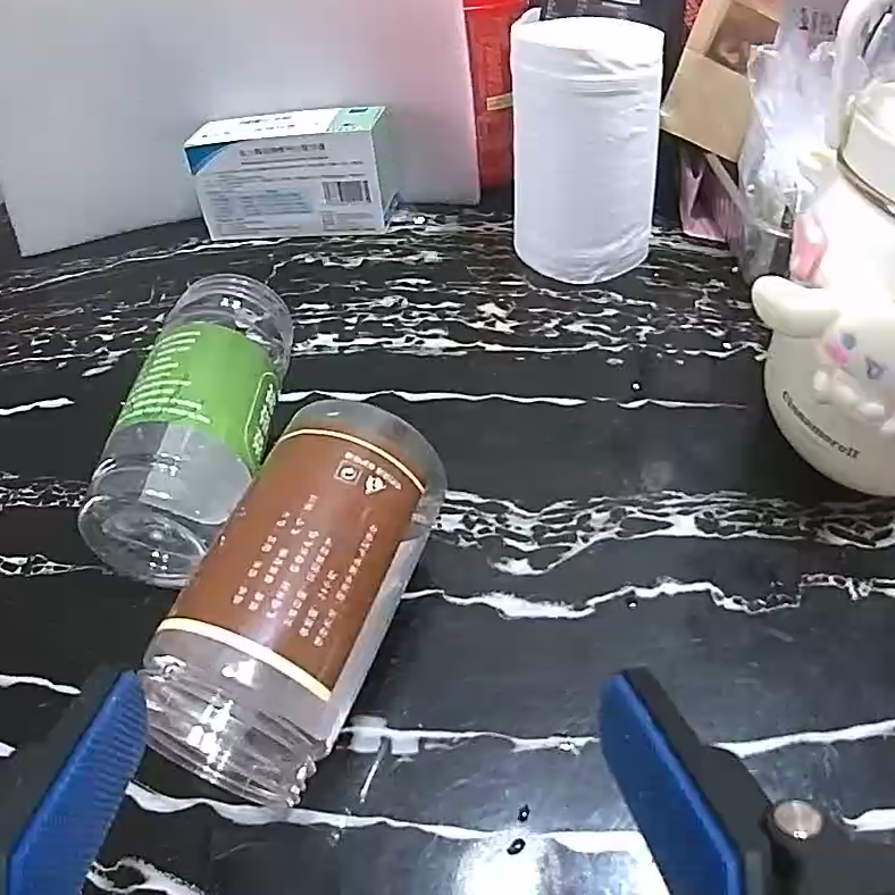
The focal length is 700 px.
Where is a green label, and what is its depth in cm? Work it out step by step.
Position in the image: (208, 377)
Edge pixels: (142, 367), (273, 410)
Span in pixels = sqrt((273 - 142)^2 + (410 - 367)^2) = 138 px
Physical span: about 5.4 cm
Distance = focal length * physical span / span in pixels = 700 * 5.4 / 138 = 27.4 cm
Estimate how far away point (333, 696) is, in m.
0.186
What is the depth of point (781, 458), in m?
0.263
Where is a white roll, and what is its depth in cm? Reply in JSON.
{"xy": [587, 74], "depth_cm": 26.9}
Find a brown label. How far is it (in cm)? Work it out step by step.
Position in the image: (291, 577)
Edge pixels: (232, 517), (379, 585)
Span in pixels = sqrt((379 - 232)^2 + (585 - 517)^2) = 162 px
Physical span: about 4.8 cm
Distance = focal length * physical span / span in pixels = 700 * 4.8 / 162 = 20.7 cm
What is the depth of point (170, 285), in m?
0.416
